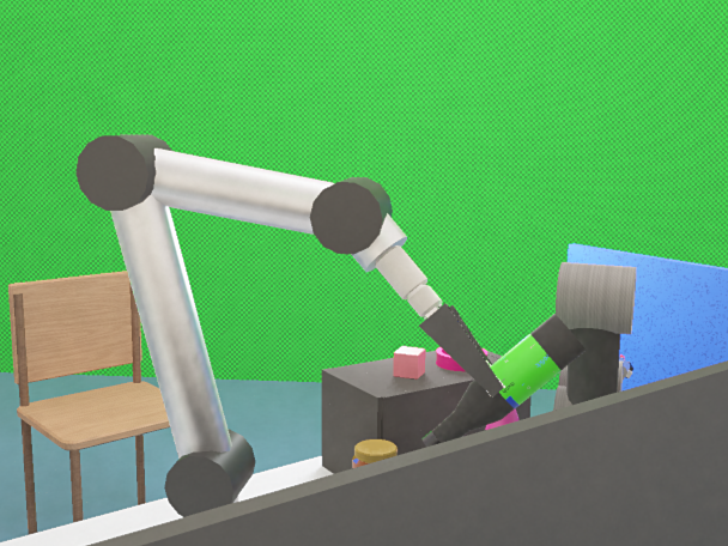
Using depth, how far is pixel [119, 277] from the bottle at pixel [515, 378]? Answer: 208.9 cm.
Tell me: pixel [103, 152] or the cube at pixel [408, 363], which is nearer the camera? Answer: Pixel [103, 152].
Give me the depth of the bottle at pixel [515, 378]. Answer: 103.8 cm.
